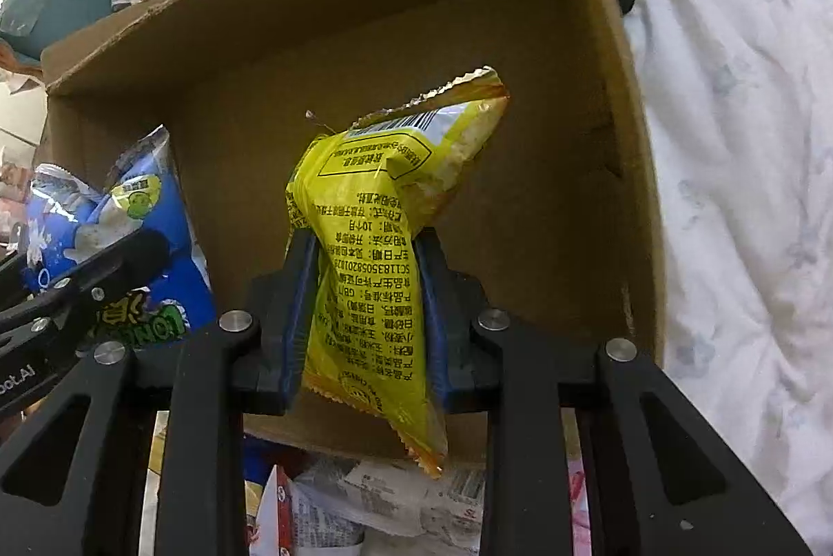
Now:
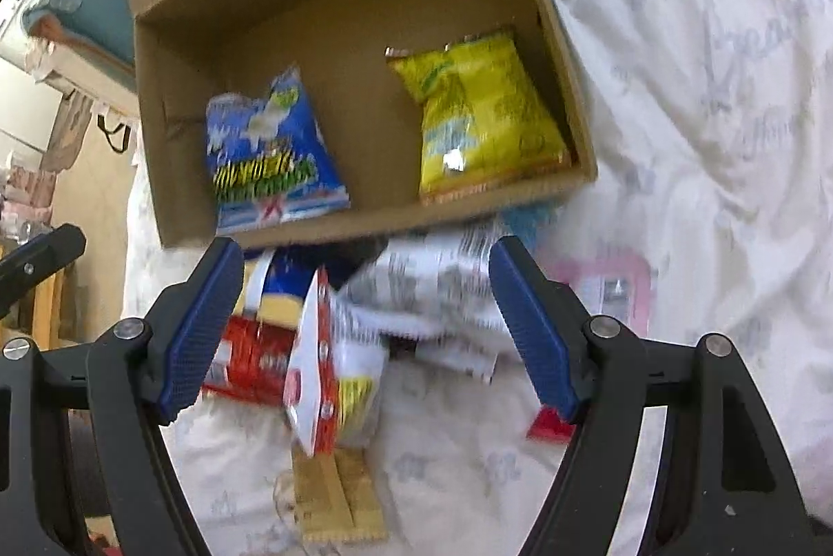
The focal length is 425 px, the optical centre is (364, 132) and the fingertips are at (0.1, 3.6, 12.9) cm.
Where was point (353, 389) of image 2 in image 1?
out of view
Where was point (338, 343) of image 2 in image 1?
[302, 546]
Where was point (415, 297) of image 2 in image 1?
[394, 516]
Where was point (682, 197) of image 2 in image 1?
[737, 374]
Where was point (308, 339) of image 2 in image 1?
[268, 535]
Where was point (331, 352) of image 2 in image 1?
out of view
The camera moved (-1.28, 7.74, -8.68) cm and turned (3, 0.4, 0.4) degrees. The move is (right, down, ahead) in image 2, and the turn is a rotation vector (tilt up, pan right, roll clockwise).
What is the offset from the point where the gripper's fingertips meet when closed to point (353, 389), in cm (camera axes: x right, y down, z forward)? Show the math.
Same point in image 1: out of view, so can't triangulate
Depth ≈ 17.1 cm
Right of the camera ≈ -0.5 cm
Down from the camera ≈ 11.9 cm
Offset = (right, down, depth) - fingertips = (-0.5, 11.9, 17.1) - (0.1, 3.6, 12.9) = (-0.6, 8.3, 4.2) cm
Would the fingertips close on that exact spot? no
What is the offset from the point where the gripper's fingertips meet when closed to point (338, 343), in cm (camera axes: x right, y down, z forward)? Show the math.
Same point in image 1: (302, 546)
Lens distortion: too large to triangulate
Depth ≈ 18.7 cm
Right of the camera ≈ -1.3 cm
Down from the camera ≈ 10.1 cm
Offset = (right, down, depth) - fingertips = (-1.3, 10.1, 18.7) - (0.1, 3.6, 12.9) = (-1.4, 6.5, 5.8) cm
Would the fingertips close on that exact spot? no
